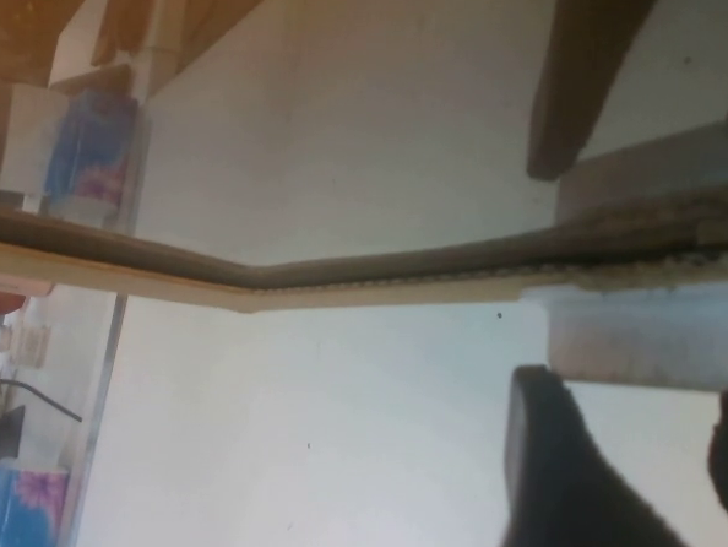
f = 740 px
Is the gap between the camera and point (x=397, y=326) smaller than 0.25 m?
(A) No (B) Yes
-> A
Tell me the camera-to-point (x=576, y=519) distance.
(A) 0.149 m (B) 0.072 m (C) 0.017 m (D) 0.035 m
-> B
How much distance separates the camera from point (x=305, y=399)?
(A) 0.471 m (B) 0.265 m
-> A
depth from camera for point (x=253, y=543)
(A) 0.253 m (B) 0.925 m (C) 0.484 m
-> C
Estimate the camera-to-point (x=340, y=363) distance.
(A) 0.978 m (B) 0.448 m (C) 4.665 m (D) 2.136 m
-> B
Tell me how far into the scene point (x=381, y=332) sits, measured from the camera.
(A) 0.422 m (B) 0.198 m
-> A
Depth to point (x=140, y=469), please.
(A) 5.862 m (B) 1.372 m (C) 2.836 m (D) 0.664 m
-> D
